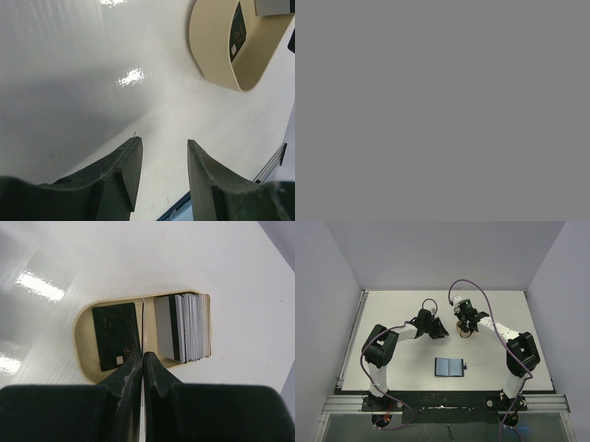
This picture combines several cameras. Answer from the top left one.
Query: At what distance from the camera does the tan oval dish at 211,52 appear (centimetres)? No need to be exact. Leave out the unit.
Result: 17
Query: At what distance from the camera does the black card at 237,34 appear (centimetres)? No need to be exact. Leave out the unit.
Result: 23
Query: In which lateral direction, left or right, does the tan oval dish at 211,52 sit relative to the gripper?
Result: right
